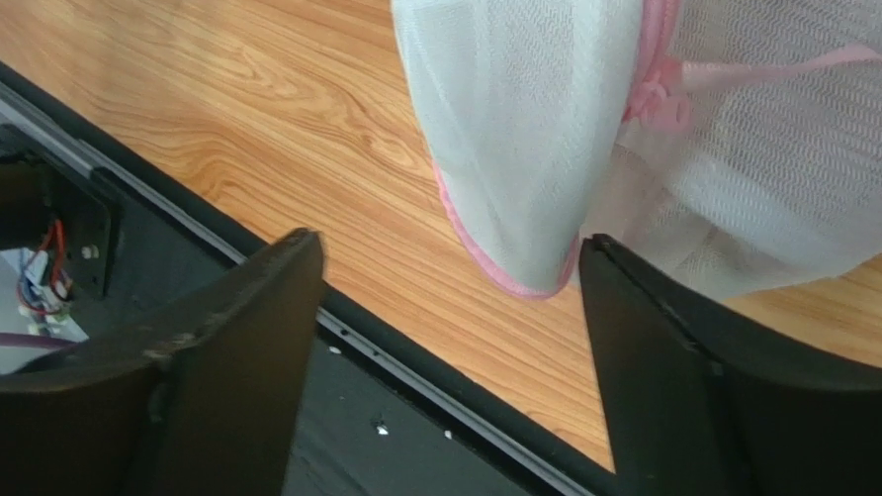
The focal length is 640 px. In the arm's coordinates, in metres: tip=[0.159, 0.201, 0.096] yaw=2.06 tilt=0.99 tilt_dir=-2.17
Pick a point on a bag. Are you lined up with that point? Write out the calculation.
Bag: pixel (738, 9)
Going straight down, the gripper lands at: (495, 231)
Gap right in the picture ≈ 0.058 m
Gap up in the picture ≈ 0.051 m
Picture right, in the arm's axes = (cos(yaw), sin(yaw)) = (cos(2.06), sin(2.06)) = (-0.470, 0.883)
Picture up, in the arm's axes = (-sin(yaw), cos(yaw)) = (-0.883, -0.470)
Move = gap right × picture right + gap up × picture up = 0.058 × (-0.470, 0.883) + 0.051 × (-0.883, -0.470) = (-0.072, 0.027) m
New position = tip + move = (0.159, 0.201) + (-0.072, 0.027) = (0.087, 0.228) m
Distance to move = √((-0.072)² + 0.027²) = 0.077 m
Lined up (within 0.02 m)? 0.077 ≥ 0.02, so no
